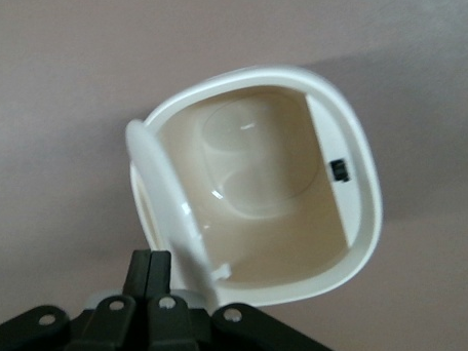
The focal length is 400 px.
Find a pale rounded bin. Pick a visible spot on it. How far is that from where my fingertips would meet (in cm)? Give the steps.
Where the fingertips would meet: pixel (155, 261), depth ≈ 15.5 cm
Pale rounded bin: pixel (254, 179), depth ≈ 33.5 cm
Forward = object depth - fingertip depth = 33.5 - 15.5 = 18.0 cm
Right of the fingertips ≈ 7.2 cm
Down from the fingertips ≈ -0.8 cm
Straight-line distance = √(forward² + right² + down²) = √(18.0² + 7.2² + (-0.8)²) = 19.4 cm
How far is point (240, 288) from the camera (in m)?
0.240
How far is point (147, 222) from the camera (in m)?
0.232
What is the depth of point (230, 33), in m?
0.341
